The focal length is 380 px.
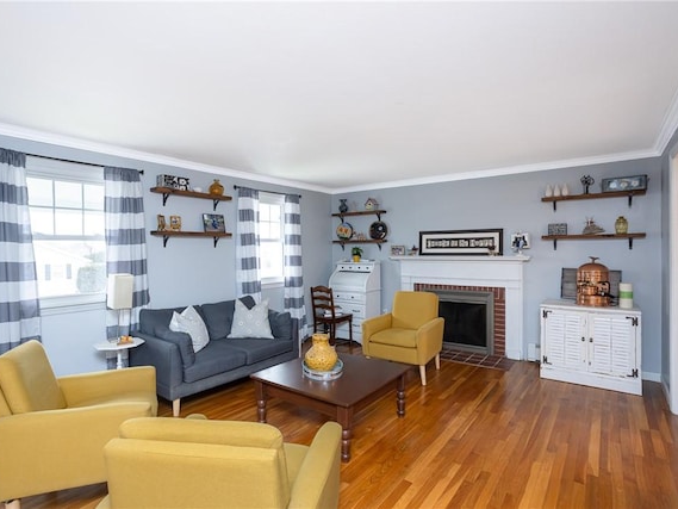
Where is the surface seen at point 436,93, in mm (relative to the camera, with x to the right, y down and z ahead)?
(646, -1069, 2562)

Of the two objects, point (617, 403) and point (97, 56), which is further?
point (617, 403)

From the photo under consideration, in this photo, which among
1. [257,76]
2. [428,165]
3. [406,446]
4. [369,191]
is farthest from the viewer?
[369,191]

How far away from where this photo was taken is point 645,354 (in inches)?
168

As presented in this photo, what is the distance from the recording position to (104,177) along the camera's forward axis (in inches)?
144

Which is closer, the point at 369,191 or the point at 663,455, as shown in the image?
the point at 663,455

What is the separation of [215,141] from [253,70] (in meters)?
1.56

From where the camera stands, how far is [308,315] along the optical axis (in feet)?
20.0

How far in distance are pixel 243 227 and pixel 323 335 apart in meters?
2.39

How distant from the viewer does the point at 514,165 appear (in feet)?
15.8

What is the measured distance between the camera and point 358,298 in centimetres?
581

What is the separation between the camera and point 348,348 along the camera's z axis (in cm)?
553

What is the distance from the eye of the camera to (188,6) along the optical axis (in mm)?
1602

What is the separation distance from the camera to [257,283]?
5086mm

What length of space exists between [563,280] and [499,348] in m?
1.15

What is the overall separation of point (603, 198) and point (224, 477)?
4856 mm

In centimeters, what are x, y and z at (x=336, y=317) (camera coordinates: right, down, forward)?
(-4, 92, 559)

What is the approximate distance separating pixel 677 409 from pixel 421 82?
11.5ft

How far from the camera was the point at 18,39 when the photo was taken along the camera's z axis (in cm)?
183

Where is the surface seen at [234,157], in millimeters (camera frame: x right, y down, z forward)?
(-1179, -1081, 4247)

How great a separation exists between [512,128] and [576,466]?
8.53ft

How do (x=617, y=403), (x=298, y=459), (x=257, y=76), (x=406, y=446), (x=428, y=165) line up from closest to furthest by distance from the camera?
(x=298, y=459) → (x=257, y=76) → (x=406, y=446) → (x=617, y=403) → (x=428, y=165)

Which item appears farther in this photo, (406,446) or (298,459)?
(406,446)
